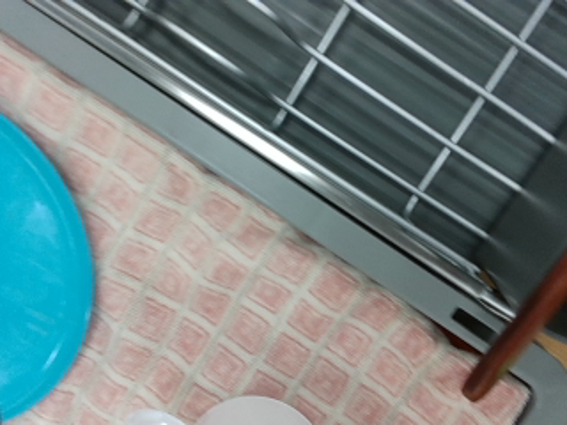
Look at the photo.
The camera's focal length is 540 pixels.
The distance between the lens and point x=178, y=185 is 0.250 metres.
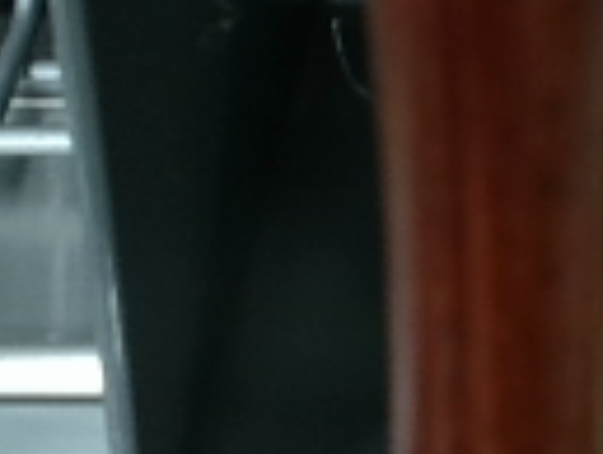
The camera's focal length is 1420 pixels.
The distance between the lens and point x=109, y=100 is 0.102 metres.
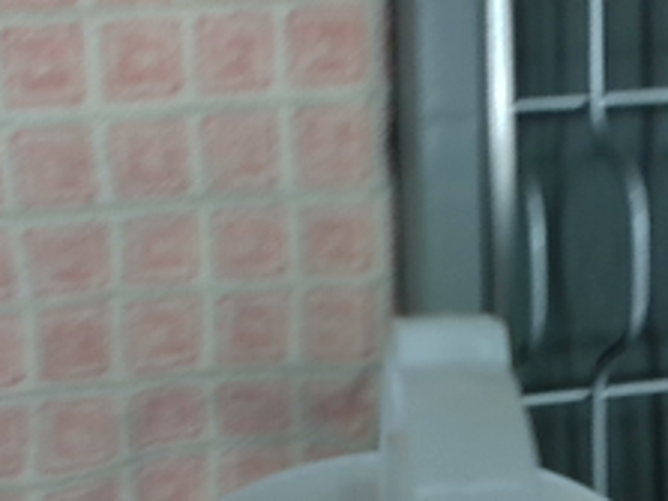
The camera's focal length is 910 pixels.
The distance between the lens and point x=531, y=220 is 0.306 metres.
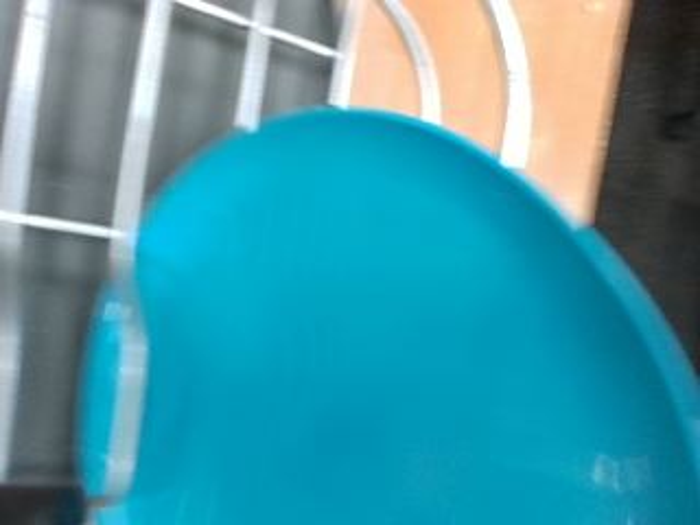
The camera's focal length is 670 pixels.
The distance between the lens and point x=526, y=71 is 0.336 metres.
